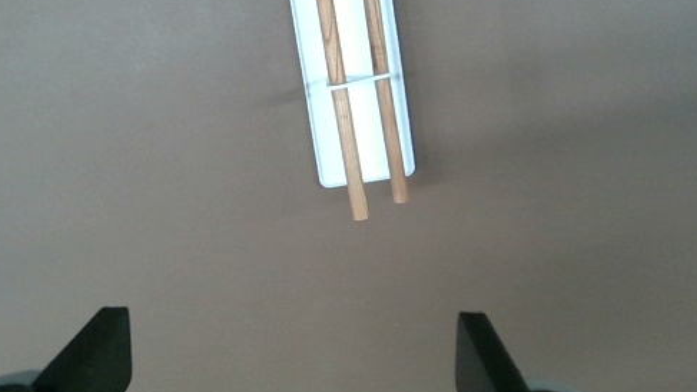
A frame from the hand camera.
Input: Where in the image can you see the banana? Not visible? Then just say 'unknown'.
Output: unknown
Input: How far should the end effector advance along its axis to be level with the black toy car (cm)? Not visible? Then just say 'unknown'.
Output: unknown
